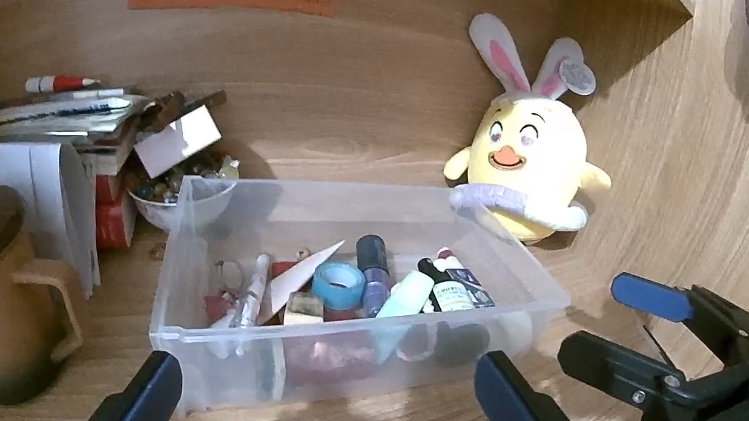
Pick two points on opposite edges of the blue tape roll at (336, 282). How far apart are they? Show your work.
Actual size ≈ 3.9 cm
Edges: (312, 283), (363, 289)
Apparent size = √((363 - 312)² + (289 - 283)²) = 51 px
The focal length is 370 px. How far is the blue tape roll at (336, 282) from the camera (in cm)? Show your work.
Distance from the camera = focal length × actual size / apparent size = 370 × 3.9 / 51 = 28.3 cm
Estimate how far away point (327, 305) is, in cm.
27.3
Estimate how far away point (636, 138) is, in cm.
30.9
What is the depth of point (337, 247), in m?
0.31
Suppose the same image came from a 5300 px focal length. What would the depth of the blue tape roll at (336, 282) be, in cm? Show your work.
Distance from the camera = focal length × actual size / apparent size = 5300 × 3.9 / 51 = 405.3 cm
